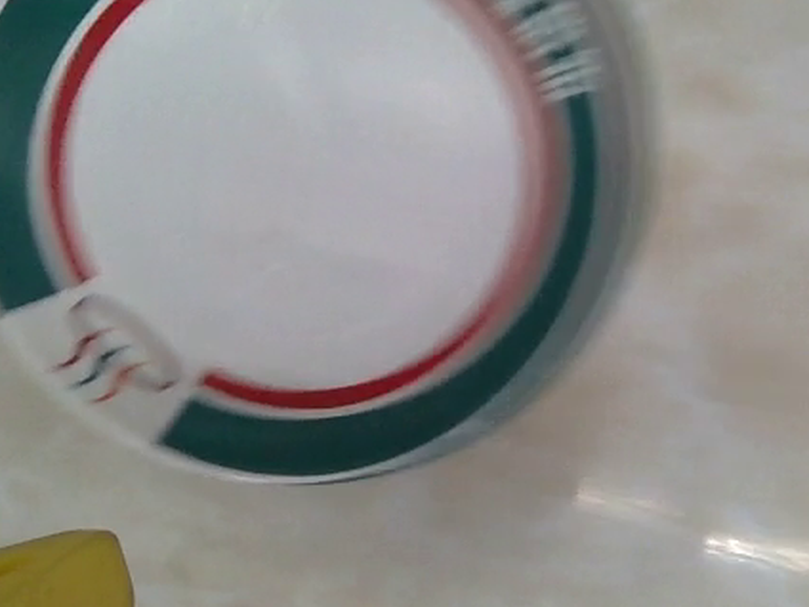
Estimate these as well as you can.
(1) How far are the gripper fingertips from the round plate near column 304, row 107?
1) 0.325m
2) 0.173m
3) 0.092m
Solution: 2
